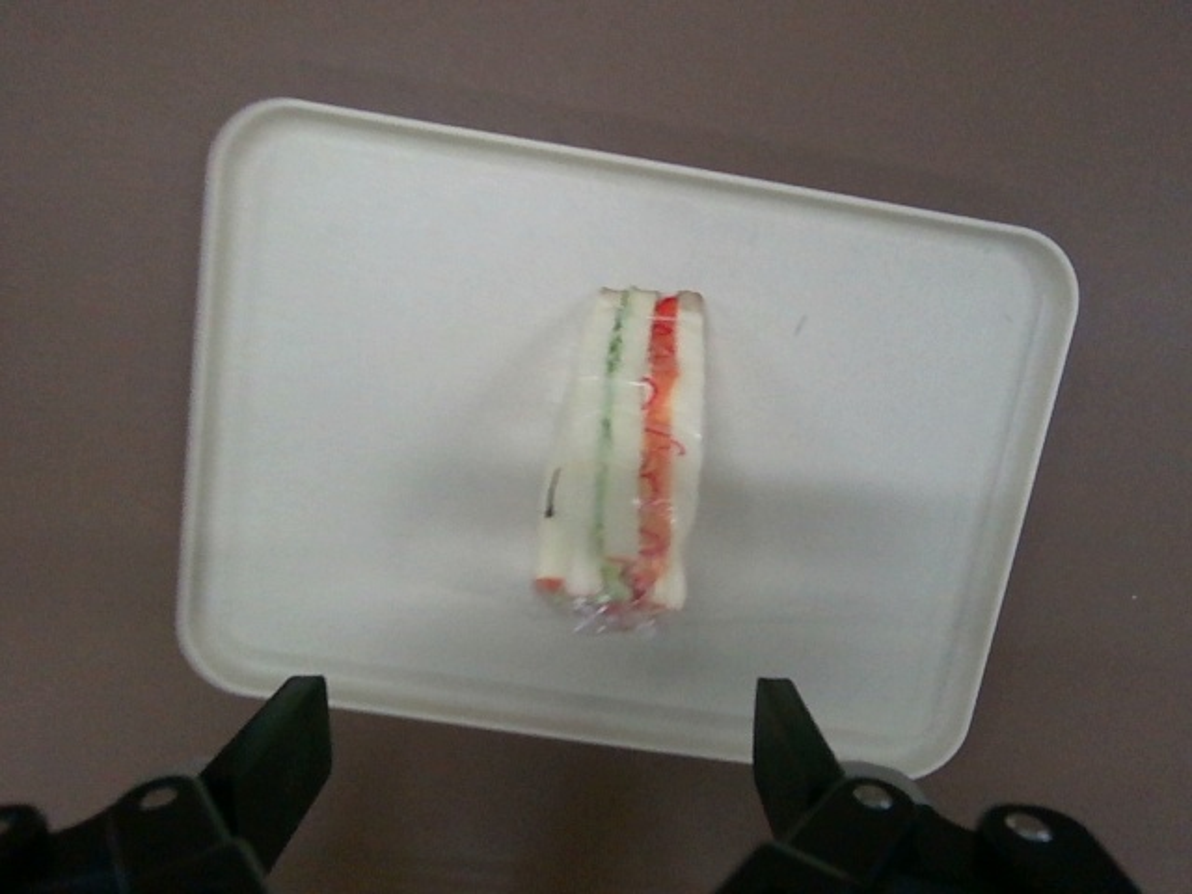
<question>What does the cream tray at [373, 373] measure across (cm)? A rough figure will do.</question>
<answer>Looks like 27 centimeters.</answer>
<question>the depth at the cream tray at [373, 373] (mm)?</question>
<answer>About 322 millimeters from the camera.</answer>
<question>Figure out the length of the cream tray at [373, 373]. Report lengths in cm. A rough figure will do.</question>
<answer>39 centimeters.</answer>
